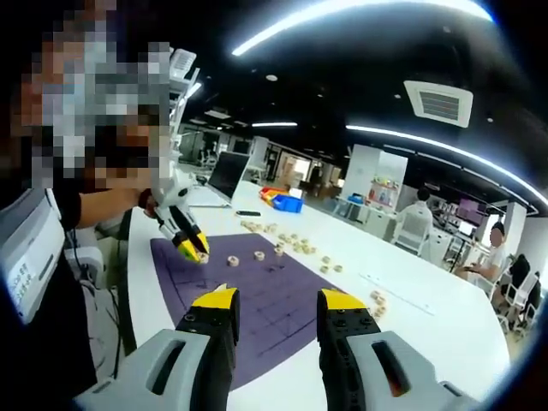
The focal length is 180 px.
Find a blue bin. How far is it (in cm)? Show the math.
Position in the image: (284, 203)
Opposite edges: (272, 200), (301, 207)
Size in the image = √((301 - 272)² + (207 - 200)²) = 30 px
Actual size ≈ 18.2 cm
Distance = focal length × actual size / size in the image = 180 × 18.2 / 30 = 109.2 cm
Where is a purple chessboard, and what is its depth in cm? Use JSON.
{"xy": [278, 288], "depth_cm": 35.9}
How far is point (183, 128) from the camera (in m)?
4.745
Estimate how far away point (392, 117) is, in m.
2.583
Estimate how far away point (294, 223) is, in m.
0.876
